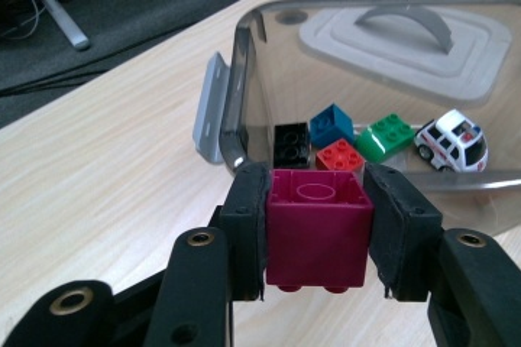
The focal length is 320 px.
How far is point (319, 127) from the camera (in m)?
0.307
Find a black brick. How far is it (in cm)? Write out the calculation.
Pixel: (293, 143)
Edge pixels: (274, 145), (308, 145)
Span in pixels = 308 - 274 = 34 px
Actual span ≈ 3.3 cm
Distance from the camera = focal length × actual span / span in pixels = 320 × 3.3 / 34 = 31.1 cm
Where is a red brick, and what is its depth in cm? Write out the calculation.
Pixel: (339, 155)
Edge pixels: (318, 151), (363, 159)
Span in pixels = √((363 - 318)² + (159 - 151)²) = 46 px
Actual span ≈ 4.2 cm
Distance from the camera = focal length × actual span / span in pixels = 320 × 4.2 / 46 = 29.2 cm
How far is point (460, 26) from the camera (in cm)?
25.5
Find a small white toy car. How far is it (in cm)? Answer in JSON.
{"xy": [455, 142], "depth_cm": 26.9}
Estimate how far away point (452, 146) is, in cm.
27.3
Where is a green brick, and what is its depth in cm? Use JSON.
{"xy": [384, 135], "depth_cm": 29.7}
